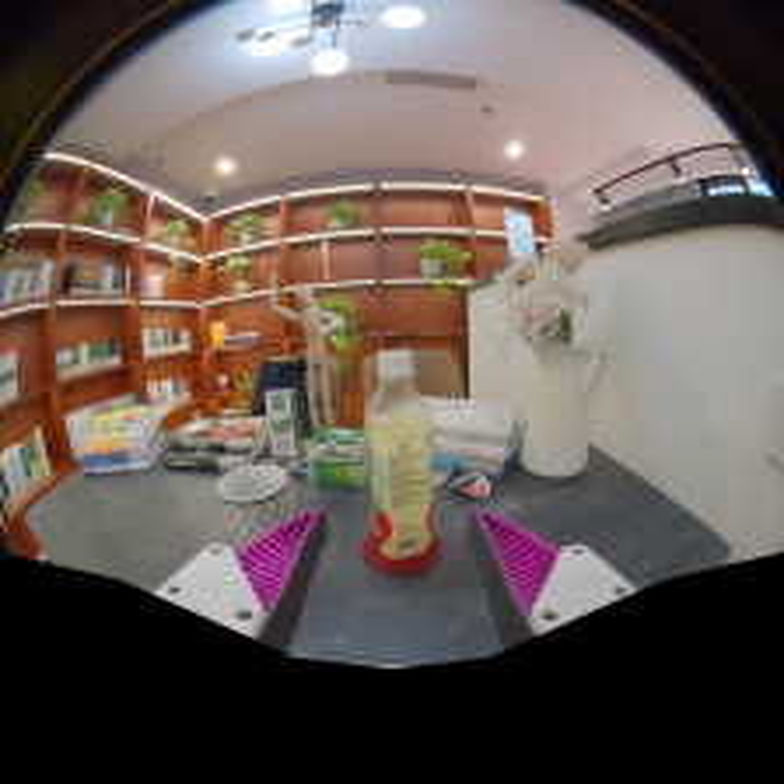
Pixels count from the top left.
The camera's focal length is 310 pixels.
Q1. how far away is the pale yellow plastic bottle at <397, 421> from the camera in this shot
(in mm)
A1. 250

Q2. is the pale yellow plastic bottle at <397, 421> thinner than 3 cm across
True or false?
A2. False

